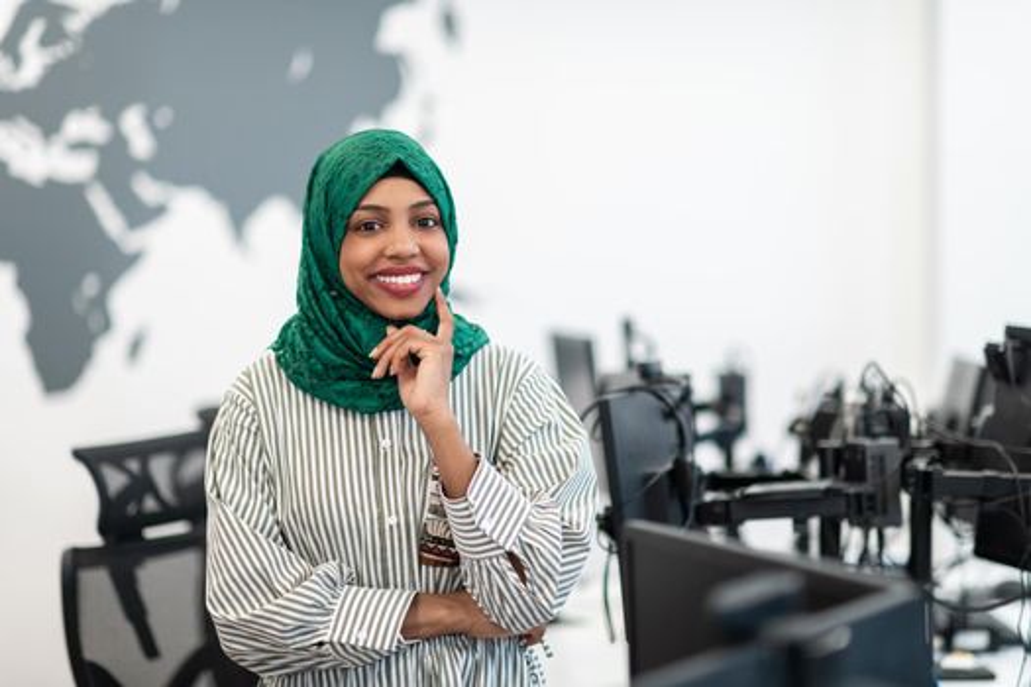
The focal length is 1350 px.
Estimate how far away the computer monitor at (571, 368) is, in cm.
370.6
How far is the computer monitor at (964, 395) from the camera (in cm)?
380.3
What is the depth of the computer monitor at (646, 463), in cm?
260.0
